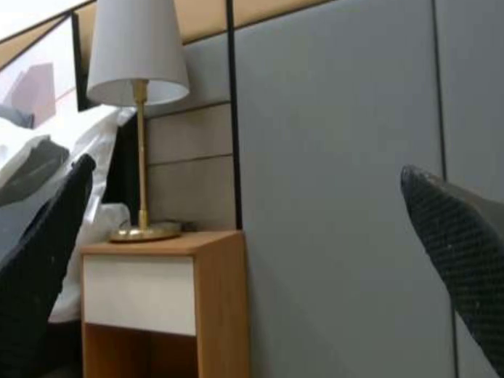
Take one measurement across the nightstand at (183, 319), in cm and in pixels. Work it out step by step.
Actual span ≈ 48.9 cm
Endpoints: (82, 323), (247, 318)
Span in the image = √((247 − 82)² + (323 − 318)²) = 165 px
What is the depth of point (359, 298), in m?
0.983
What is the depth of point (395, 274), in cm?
94.2
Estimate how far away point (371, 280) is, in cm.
96.9
